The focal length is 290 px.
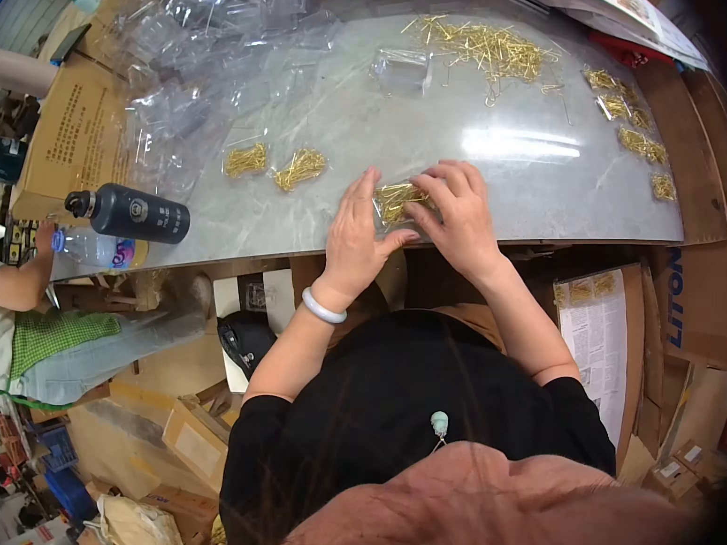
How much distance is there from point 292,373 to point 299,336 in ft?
0.160

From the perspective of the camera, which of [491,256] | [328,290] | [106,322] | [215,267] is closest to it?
[491,256]

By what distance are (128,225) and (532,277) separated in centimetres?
86.1

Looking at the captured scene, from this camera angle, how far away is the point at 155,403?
1205mm

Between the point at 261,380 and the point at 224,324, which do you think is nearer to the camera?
the point at 261,380

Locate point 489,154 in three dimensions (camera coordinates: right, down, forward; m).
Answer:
(0.179, -0.165, 0.353)

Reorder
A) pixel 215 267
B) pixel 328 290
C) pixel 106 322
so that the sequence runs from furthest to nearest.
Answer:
pixel 215 267, pixel 106 322, pixel 328 290

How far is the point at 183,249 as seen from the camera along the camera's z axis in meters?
0.409

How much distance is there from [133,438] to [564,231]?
2.205m

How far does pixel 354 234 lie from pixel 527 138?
303mm

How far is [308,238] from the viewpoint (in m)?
0.381

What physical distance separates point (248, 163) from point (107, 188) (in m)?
0.212

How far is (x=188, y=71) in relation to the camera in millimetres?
378

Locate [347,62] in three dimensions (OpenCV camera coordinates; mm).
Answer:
(-18, -346, 383)

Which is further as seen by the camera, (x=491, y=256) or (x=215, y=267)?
(x=215, y=267)

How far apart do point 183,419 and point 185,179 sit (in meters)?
0.743

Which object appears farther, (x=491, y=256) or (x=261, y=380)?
(x=261, y=380)

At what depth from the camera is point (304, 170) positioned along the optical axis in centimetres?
37.4

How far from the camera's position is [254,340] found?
60.3 centimetres

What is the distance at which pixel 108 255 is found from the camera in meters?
0.355

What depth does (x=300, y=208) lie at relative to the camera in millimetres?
383

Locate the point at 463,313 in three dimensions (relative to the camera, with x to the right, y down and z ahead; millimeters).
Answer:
(175, 70, 481)

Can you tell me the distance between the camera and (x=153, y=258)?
408 mm
